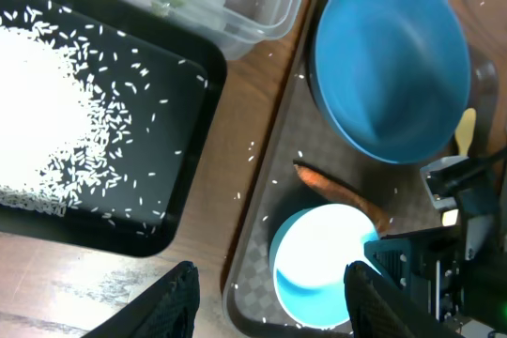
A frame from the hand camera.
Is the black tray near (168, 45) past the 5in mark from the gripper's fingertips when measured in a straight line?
yes
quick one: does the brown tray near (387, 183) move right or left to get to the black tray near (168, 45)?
left
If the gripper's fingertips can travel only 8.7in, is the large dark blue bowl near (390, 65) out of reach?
yes
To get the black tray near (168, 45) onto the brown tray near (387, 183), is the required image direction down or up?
down
